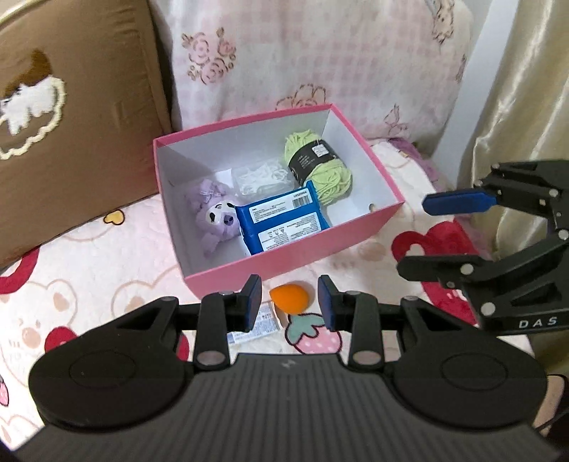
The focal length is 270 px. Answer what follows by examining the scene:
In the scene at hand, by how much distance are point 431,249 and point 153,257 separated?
44.2 cm

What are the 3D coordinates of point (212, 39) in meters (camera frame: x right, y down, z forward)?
(-0.092, -0.220, 0.262)

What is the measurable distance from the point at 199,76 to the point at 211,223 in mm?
198

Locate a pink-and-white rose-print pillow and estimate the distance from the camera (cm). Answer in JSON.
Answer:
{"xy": [320, 60], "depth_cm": 34.7}

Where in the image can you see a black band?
(309, 160)

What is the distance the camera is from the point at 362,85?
40.5 cm

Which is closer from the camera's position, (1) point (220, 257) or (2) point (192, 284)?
(2) point (192, 284)

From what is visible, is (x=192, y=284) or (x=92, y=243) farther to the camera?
(x=92, y=243)

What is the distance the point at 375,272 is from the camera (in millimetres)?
379

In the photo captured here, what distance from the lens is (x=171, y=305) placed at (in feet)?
0.28

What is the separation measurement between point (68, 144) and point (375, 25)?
0.47m

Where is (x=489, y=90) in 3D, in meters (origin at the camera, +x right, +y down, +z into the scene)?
(0.656, -0.416, 0.596)

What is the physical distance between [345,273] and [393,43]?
15.20 inches

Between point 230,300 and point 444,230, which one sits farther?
point 444,230

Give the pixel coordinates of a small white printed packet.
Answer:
(261, 322)

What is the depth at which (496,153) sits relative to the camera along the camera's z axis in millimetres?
531

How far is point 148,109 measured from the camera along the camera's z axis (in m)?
0.29

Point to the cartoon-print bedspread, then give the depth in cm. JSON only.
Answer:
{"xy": [89, 281], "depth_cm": 30.3}

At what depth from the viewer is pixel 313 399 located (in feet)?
0.15

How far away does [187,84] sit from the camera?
0.31 m

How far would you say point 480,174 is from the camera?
0.57 metres

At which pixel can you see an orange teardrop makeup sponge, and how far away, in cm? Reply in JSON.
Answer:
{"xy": [289, 299], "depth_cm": 31.6}
